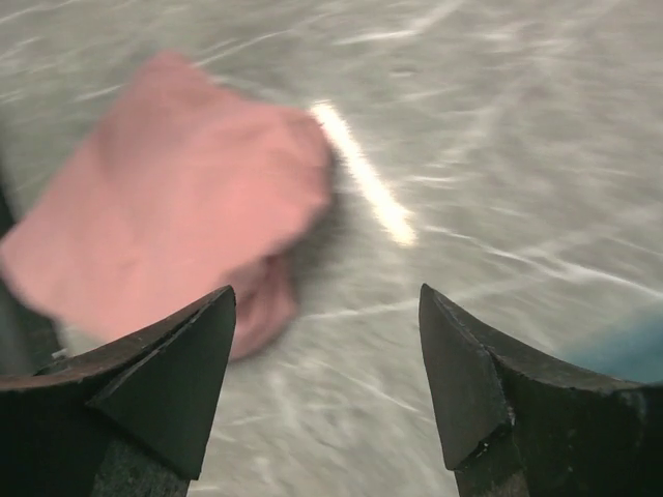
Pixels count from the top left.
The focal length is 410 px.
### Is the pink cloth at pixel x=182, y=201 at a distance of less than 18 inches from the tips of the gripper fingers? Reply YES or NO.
YES

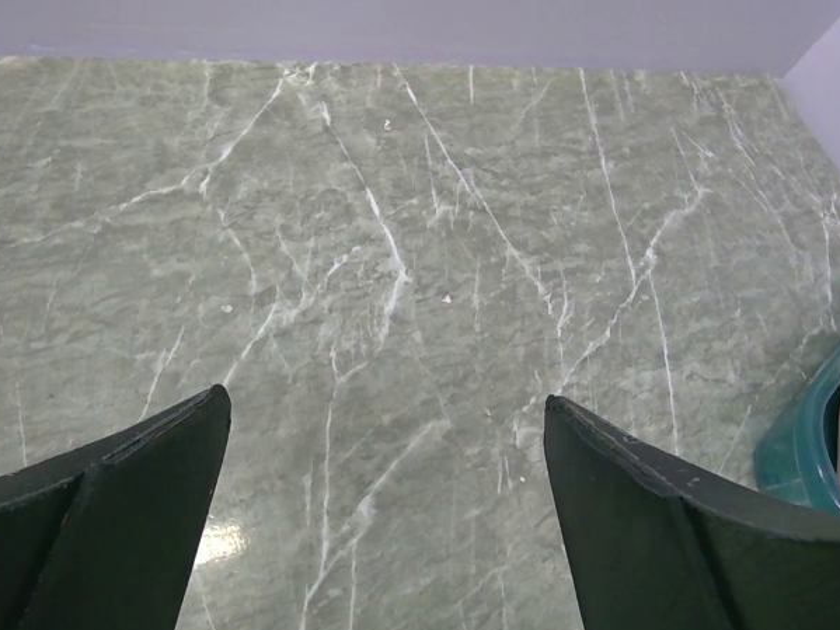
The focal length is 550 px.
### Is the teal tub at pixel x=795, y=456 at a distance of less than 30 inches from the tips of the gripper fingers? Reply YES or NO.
YES

